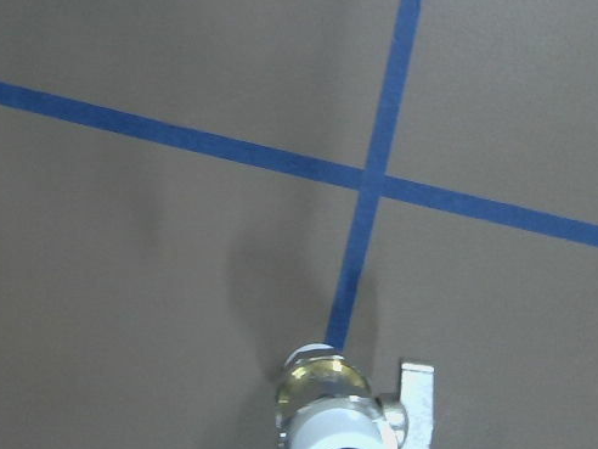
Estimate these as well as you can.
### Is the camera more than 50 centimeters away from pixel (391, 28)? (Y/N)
N.

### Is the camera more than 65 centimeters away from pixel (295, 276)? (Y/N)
N.

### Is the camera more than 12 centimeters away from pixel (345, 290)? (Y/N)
Y.

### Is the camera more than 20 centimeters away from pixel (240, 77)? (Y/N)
Y.

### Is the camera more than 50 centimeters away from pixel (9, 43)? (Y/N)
N.

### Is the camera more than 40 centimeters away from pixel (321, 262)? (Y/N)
N.

